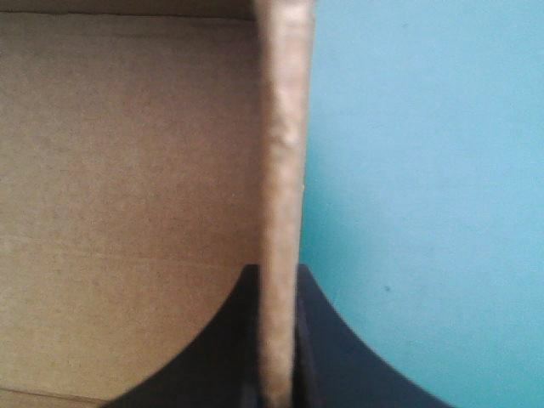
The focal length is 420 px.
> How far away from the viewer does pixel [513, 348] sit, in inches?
I'd say 10.5 inches.
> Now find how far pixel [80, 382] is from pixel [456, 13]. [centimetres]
Somewhere around 29.9 centimetres.
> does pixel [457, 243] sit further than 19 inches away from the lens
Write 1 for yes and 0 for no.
0
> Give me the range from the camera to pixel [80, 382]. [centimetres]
It's 21.3 centimetres away.
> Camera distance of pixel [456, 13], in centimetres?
26.4 centimetres.
